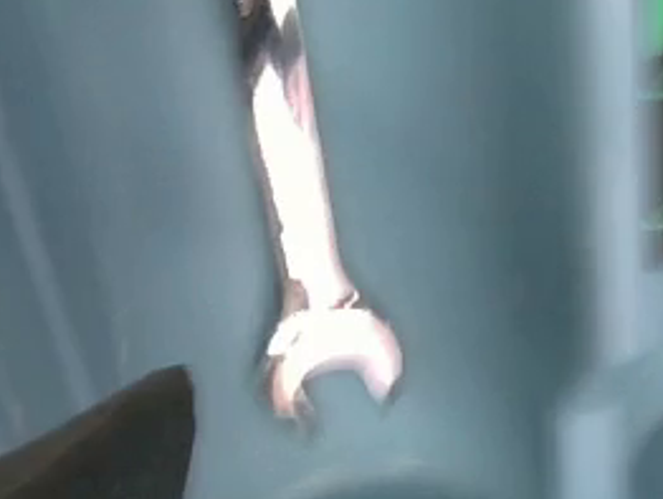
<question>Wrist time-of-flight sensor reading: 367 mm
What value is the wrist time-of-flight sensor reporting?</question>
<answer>The wrist time-of-flight sensor is reporting 367 mm.</answer>
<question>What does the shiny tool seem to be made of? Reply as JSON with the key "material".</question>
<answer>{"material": "metal"}</answer>
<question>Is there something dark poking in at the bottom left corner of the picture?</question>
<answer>Yes, a dark pointed shape comes in from the bottom left corner.</answer>
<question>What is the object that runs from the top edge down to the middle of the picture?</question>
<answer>It is a wrench with an open-ended jaw.</answer>
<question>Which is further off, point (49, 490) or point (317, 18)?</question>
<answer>point (317, 18)</answer>
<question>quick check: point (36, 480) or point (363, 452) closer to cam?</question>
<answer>point (36, 480)</answer>
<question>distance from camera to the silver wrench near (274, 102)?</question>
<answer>24.1 cm</answer>
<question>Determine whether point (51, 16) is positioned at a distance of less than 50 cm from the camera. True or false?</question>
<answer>true</answer>
